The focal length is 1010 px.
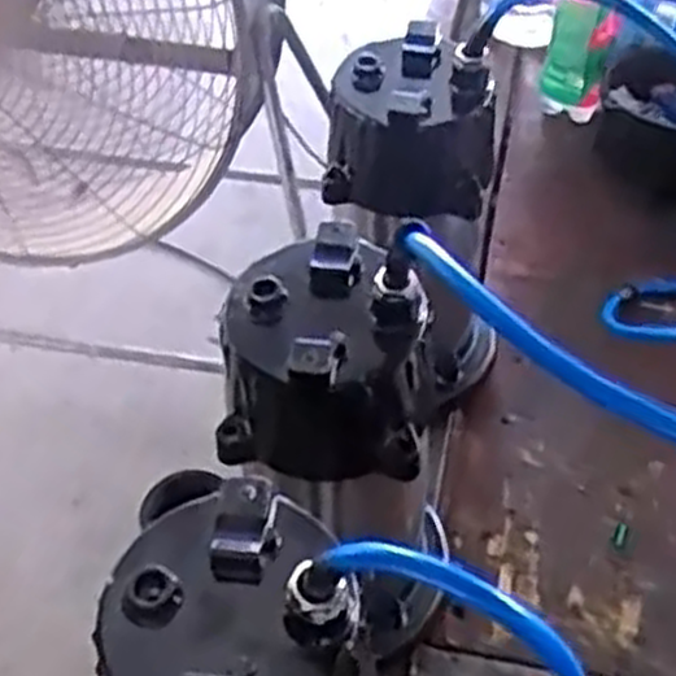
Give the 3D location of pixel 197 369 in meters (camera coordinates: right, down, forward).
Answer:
(-0.214, 0.046, 1.572)

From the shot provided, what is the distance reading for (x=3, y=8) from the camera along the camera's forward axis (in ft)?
4.194

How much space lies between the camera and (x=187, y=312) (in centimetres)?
185.1

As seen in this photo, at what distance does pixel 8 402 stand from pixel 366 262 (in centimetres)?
138.0

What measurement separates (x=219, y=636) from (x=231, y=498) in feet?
0.147

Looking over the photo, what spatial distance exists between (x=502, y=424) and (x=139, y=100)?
2.601 ft

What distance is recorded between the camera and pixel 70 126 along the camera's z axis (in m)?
1.347

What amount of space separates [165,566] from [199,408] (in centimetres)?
126.0

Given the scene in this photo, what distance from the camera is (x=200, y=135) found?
130.0cm

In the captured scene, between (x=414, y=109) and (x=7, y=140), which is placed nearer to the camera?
(x=414, y=109)

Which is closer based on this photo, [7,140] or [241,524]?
[241,524]

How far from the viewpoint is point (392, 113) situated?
0.510 metres

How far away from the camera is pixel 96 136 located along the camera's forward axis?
4.383 feet

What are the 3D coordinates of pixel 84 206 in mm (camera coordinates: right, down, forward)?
(-355, -185, 1426)

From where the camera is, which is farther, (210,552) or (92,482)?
(92,482)

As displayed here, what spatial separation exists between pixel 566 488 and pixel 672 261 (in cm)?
23.2

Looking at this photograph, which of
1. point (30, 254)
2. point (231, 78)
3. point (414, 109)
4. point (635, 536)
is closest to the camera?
point (414, 109)

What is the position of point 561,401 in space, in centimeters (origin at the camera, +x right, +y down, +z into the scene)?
(14.9, 4.2, 67.7)

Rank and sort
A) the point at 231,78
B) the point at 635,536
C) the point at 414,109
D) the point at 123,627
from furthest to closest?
the point at 231,78, the point at 635,536, the point at 414,109, the point at 123,627

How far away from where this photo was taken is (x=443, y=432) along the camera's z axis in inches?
26.46

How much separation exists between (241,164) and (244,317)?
1.318 metres

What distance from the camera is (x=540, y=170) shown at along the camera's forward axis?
0.848 m

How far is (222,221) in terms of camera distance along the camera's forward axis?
2034 mm
